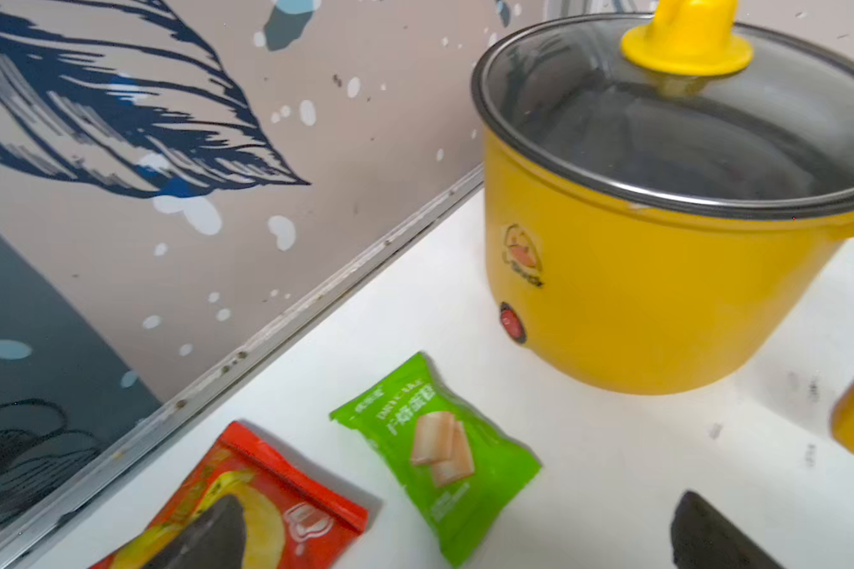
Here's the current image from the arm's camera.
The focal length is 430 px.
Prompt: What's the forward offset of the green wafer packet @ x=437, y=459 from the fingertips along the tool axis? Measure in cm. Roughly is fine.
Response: 7 centimetres

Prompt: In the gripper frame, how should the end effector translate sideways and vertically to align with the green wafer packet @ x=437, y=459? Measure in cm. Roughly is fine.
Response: 1 centimetre left, 6 centimetres down

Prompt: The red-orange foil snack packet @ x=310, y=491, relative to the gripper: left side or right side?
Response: Left

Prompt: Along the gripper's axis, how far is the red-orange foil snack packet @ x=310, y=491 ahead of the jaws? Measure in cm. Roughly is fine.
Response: 6 centimetres

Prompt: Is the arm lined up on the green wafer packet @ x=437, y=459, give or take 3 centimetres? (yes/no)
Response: No

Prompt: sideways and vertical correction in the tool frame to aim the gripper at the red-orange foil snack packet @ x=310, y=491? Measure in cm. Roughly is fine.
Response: 6 centimetres left, 8 centimetres down

